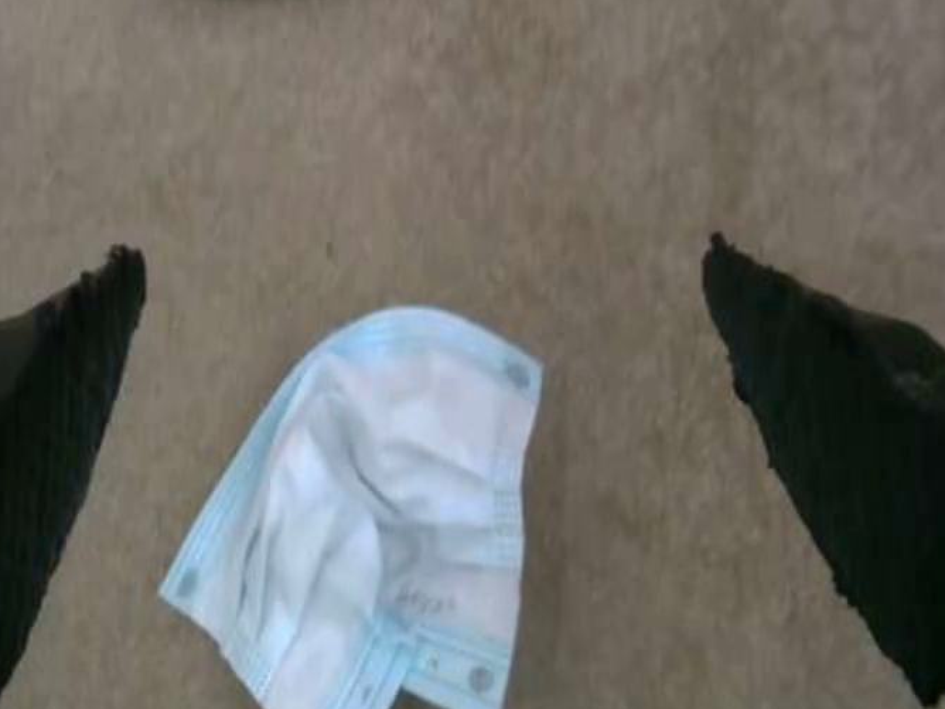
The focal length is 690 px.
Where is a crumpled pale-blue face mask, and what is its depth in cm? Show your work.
Location: (372, 517)
Edges: (209, 501), (524, 531)
Span in pixels = √((524 − 209)² + (531 − 501)²) = 316 px
Physical span ≈ 11.0 cm
Depth = focal length × physical span / span in pixels = 690 × 11.0 / 316 = 24.0 cm
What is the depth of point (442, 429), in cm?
23.0
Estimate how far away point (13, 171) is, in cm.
30.9
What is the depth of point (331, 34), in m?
0.307
